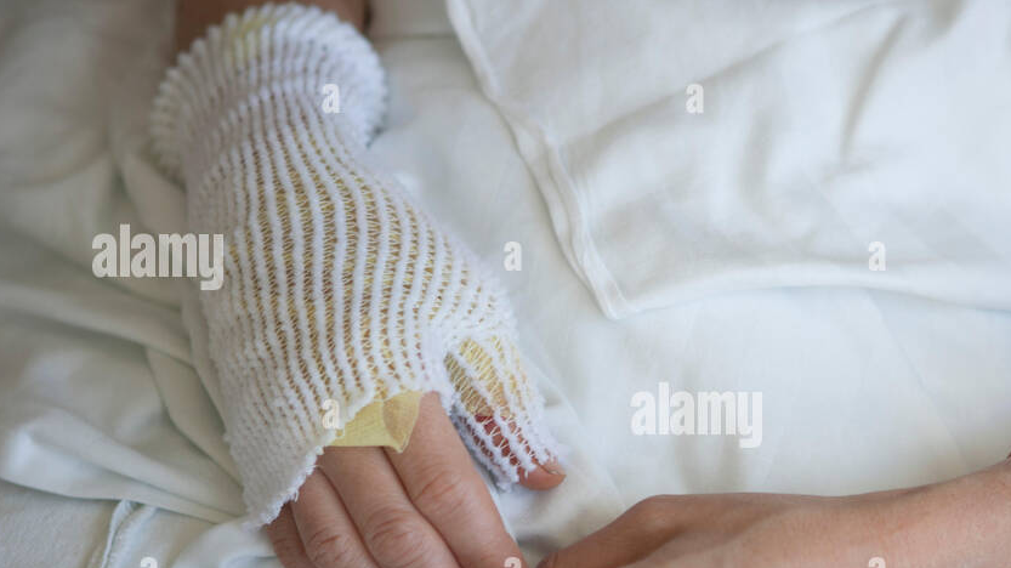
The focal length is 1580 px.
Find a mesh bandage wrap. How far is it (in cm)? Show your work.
Pixel: (324, 255)
Edge pixels: (221, 23), (500, 483)
Size in the image = sqrt((500 - 221)^2 + (483 - 23)^2) = 538 px
True size ≈ 17.1 cm
Depth = focal length * true size / size in the image = 1580 * 17.1 / 538 = 50.2 cm
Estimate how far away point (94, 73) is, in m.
0.62
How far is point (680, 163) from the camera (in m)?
0.53
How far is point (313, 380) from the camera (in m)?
0.48
